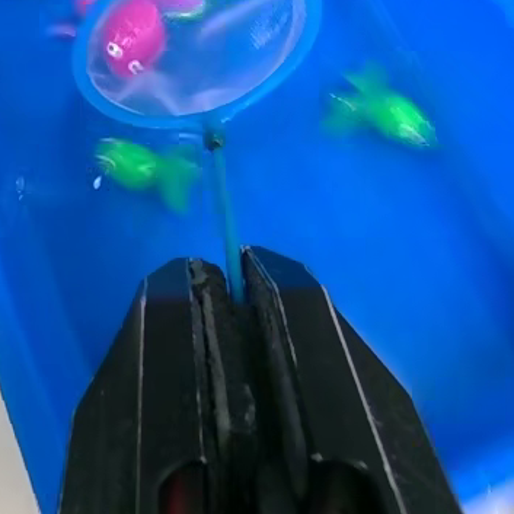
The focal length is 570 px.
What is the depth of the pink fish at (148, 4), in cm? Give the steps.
Real size ≈ 2.8 cm
Edges: (117, 7), (201, 0)
Size in pixels = √((201 - 117)² + (7 - 0)²) = 84 px
Depth = focal length × real size / size in pixels = 570 × 2.8 / 84 = 19.0 cm
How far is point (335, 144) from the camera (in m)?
0.211
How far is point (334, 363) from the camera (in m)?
0.063
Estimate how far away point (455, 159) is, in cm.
20.6
